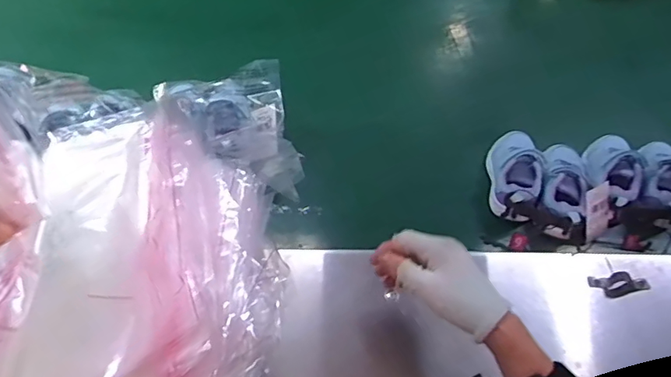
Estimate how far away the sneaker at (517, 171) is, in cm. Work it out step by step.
Opposite edges: (514, 130), (514, 221)
Real size parallel to the image plane ~ 13.5 cm
Size in pixels = 221 - 130 = 91 px
Focal length ~ 510 px
Depth = focal length * real size / size in pixels = 510 * 13.5 / 91 = 75.7 cm
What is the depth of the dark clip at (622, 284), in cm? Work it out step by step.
Opposite edges: (587, 277), (650, 287)
Real size parallel to the image plane ~ 8.2 cm
Size in pixels = sqrt((650 - 587)**2 + (287 - 277)**2) = 64 px
Depth = focal length * real size / size in pixels = 510 * 8.2 / 64 = 65.3 cm
